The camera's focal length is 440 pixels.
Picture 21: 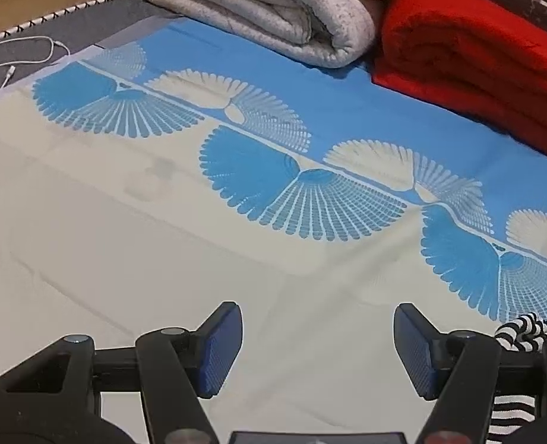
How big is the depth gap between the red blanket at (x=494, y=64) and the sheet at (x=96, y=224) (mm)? 360
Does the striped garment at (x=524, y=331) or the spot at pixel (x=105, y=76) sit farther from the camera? spot at pixel (x=105, y=76)
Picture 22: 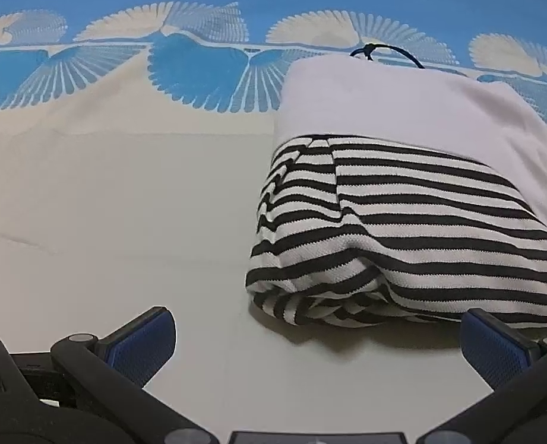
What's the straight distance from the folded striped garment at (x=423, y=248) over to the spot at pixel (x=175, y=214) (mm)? 202
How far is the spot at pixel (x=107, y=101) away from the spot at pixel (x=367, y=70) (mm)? 286
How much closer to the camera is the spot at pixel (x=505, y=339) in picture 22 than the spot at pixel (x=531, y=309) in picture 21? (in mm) 368
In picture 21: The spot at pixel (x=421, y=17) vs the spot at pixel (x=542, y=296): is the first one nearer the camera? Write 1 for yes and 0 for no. 0
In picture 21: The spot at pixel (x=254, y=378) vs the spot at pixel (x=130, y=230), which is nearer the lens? spot at pixel (x=254, y=378)
